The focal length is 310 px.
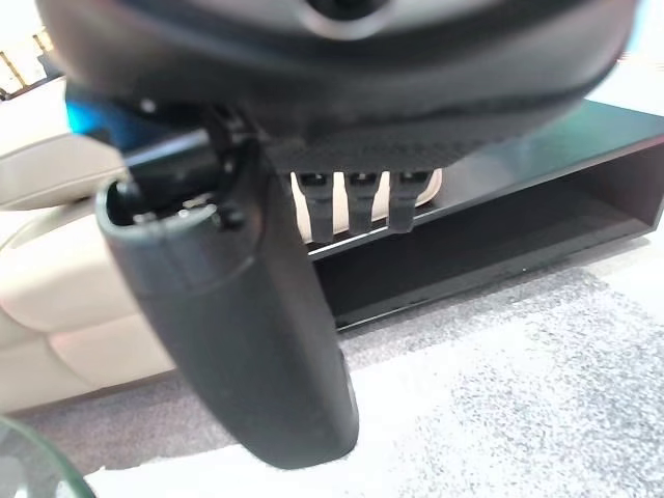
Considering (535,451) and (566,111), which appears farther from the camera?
(535,451)

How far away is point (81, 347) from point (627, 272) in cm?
90.8

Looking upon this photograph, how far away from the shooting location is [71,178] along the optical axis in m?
0.449

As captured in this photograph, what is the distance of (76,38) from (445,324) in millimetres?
588

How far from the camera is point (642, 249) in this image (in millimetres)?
553

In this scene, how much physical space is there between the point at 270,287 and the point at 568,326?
0.580 meters

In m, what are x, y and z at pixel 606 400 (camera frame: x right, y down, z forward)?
(0.351, 0.181, 0.394)

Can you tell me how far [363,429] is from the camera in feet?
1.503

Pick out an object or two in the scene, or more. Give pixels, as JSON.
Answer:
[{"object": "grey carpet", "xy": [540, 374]}]

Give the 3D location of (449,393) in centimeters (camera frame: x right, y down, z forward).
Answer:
(17.7, 19.9, 46.1)

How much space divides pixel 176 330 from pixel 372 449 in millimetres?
456

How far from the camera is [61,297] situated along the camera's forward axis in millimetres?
443

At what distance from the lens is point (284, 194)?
0.070m

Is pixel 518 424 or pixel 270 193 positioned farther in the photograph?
pixel 518 424

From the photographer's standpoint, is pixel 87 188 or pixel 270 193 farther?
pixel 87 188

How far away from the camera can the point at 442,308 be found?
23.16 inches

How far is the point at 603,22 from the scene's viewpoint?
46 millimetres

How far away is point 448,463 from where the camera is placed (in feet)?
1.294
